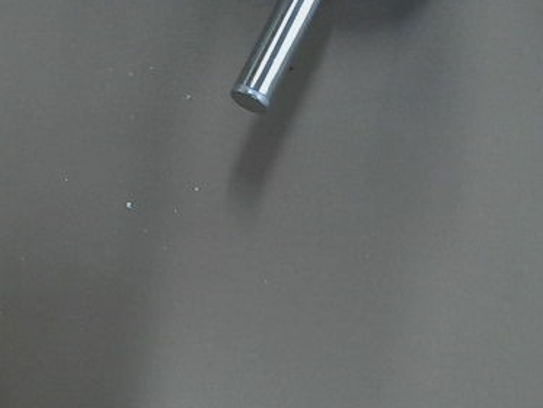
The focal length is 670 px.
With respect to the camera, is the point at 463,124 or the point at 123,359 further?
the point at 463,124

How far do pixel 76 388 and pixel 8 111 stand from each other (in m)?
0.155

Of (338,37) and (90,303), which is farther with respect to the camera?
(338,37)

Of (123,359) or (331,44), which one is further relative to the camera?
(331,44)

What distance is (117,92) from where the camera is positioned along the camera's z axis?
363 millimetres

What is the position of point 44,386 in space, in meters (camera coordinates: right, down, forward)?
(-0.121, 0.098, 0.345)

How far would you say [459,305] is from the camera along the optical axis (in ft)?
1.194

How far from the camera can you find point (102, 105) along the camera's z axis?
0.362 m

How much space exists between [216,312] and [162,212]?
0.201 feet

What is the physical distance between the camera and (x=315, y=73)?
1.217 ft

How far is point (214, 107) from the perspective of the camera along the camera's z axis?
0.366m

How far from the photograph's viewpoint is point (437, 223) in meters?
0.367

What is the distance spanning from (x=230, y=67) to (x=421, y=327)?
0.171 meters

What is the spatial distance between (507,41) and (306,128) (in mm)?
116

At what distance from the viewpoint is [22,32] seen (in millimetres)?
363

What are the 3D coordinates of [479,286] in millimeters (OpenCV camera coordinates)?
(108, 43, 365)

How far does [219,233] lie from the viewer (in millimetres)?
359

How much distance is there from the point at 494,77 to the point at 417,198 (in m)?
0.076

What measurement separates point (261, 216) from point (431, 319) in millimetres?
104

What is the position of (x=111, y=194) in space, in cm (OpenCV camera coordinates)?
(-8.6, -0.5, 35.8)

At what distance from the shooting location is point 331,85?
1.217 ft
